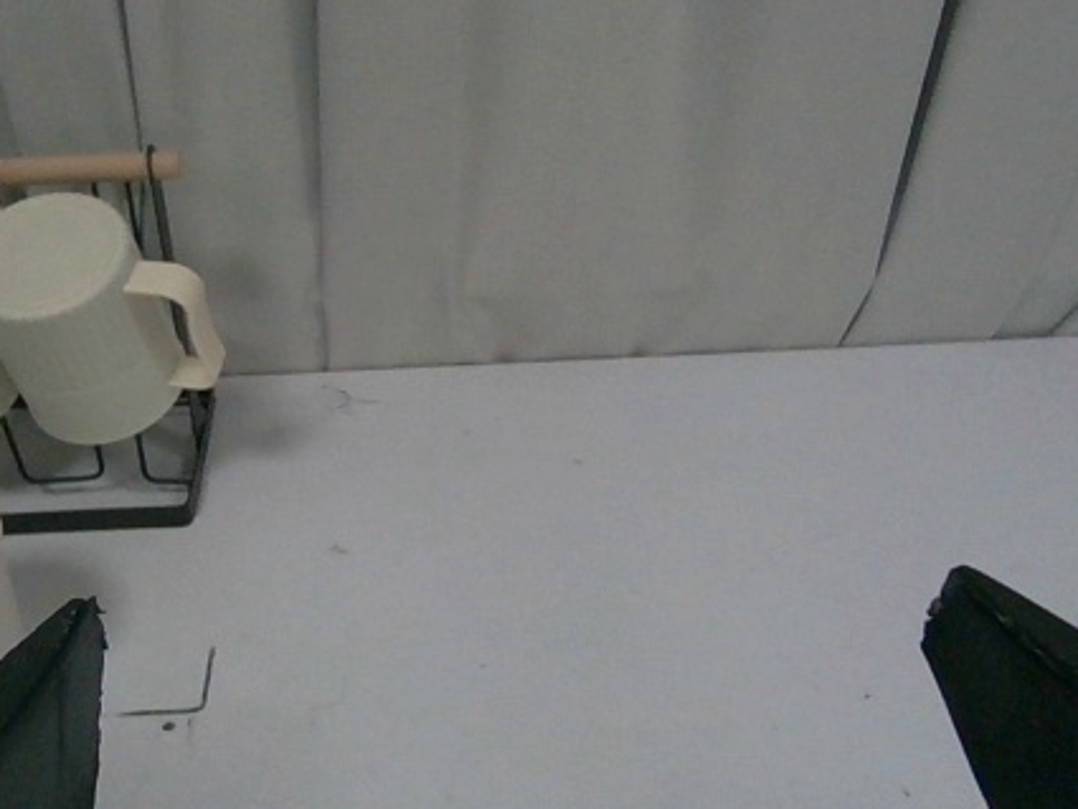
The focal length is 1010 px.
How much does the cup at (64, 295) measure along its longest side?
Approx. 11.8 cm
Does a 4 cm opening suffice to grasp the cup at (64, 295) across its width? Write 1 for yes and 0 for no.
0
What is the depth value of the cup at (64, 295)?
Approx. 42.2 cm
